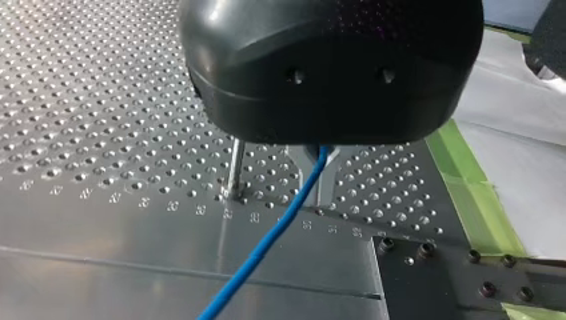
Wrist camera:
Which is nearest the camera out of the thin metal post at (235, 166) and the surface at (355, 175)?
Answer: the thin metal post at (235, 166)
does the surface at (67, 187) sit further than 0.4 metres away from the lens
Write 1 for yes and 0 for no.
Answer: 0
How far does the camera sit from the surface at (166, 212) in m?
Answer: about 0.288 metres
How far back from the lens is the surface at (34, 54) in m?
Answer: about 0.410 metres
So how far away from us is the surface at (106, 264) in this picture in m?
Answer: about 0.248 metres
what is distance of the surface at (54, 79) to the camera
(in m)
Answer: about 0.384 metres
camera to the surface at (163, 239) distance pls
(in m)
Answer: about 0.270 metres
